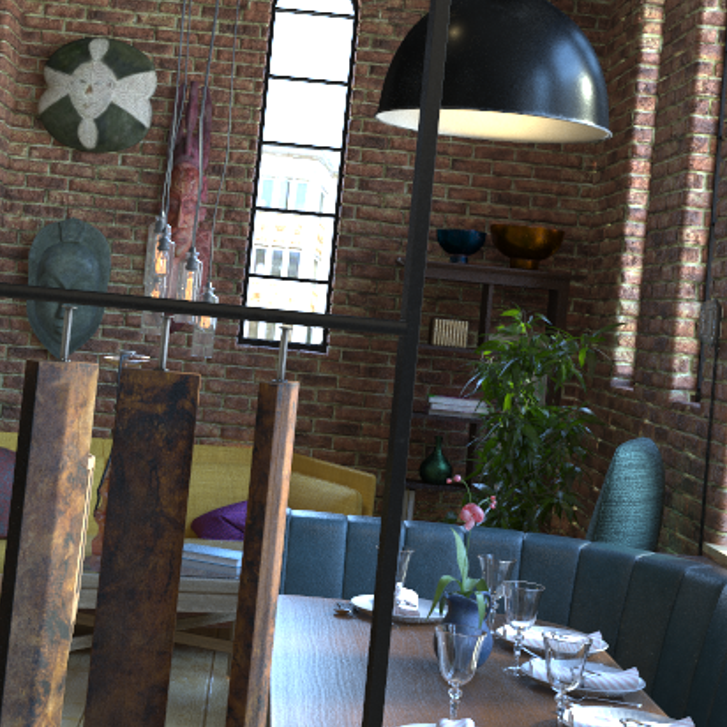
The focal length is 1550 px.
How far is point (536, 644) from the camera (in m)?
3.756
